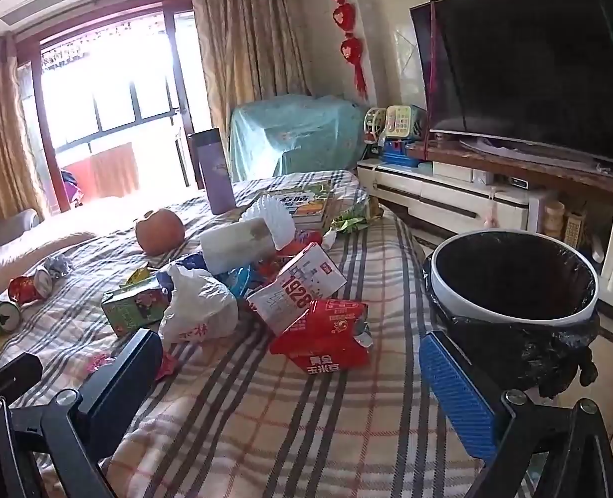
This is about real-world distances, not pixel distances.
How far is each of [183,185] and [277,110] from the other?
6.849ft

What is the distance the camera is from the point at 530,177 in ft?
2.949

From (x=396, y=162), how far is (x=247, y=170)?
1139mm

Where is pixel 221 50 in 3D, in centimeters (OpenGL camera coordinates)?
(-69.9, 168.7, -214.5)

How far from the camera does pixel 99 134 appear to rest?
3109 mm

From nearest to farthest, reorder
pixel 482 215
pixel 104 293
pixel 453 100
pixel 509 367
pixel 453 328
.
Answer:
1. pixel 509 367
2. pixel 453 328
3. pixel 104 293
4. pixel 482 215
5. pixel 453 100

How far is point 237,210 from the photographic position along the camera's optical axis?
648mm

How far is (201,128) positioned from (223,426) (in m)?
2.691

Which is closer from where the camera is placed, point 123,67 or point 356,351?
point 356,351

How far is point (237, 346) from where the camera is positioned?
0.894 ft

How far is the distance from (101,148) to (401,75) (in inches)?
141.40

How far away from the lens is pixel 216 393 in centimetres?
22.0

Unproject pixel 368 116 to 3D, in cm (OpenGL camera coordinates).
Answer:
(39.7, 82.8, -178.1)

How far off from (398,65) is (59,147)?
396.9cm

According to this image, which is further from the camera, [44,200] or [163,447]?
[44,200]

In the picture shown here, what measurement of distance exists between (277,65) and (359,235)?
2603 millimetres

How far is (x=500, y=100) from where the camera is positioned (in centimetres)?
105.7

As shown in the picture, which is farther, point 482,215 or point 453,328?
point 482,215

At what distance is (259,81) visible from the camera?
2.429m

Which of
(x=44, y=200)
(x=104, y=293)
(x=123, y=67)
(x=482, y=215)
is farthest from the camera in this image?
(x=123, y=67)

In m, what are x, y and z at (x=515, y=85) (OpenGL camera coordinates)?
(0.906, 0.682, -0.943)

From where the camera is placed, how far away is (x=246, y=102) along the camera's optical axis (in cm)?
244.6

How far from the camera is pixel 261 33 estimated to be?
2251 millimetres
